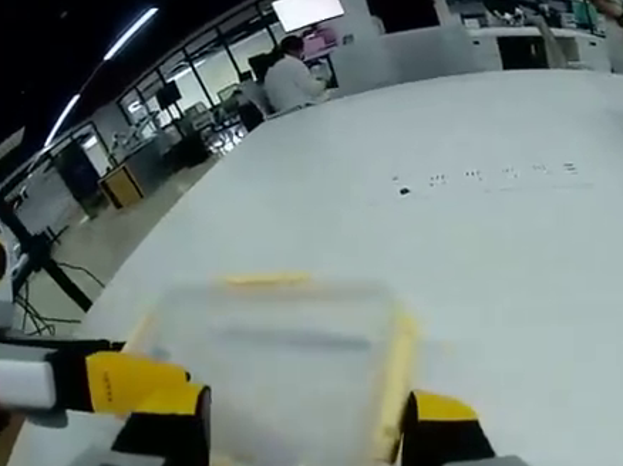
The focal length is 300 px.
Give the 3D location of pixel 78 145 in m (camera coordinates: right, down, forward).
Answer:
(-4.691, -1.866, 4.557)

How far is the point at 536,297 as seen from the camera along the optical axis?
0.530 ft

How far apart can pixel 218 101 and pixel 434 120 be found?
5.39 metres

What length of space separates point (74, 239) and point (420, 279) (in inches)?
228.20

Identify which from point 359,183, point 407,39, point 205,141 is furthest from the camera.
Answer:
point 205,141

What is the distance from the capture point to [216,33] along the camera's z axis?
448.4cm

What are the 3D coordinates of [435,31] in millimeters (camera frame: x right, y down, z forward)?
(365, -591, 674)

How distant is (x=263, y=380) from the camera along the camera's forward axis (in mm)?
194

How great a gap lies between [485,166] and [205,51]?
5.94 meters

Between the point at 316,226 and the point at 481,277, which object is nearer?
the point at 481,277

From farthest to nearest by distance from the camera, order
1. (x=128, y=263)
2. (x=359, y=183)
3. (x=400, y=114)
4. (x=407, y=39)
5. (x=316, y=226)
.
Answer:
1. (x=407, y=39)
2. (x=400, y=114)
3. (x=128, y=263)
4. (x=359, y=183)
5. (x=316, y=226)

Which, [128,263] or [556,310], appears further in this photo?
[128,263]

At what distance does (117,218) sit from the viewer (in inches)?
159.54

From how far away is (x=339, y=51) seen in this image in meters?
0.81

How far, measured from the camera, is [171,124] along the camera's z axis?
15.221 feet

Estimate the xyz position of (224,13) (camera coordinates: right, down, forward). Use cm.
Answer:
(-155.3, -408.3, 425.5)

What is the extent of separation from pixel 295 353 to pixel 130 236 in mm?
3535

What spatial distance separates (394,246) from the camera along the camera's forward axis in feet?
0.86

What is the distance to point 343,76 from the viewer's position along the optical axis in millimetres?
837

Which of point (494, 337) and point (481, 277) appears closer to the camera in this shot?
point (494, 337)

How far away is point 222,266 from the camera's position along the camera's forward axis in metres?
0.34

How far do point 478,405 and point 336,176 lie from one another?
1.128 ft

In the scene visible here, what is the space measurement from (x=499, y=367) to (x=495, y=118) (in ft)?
1.36
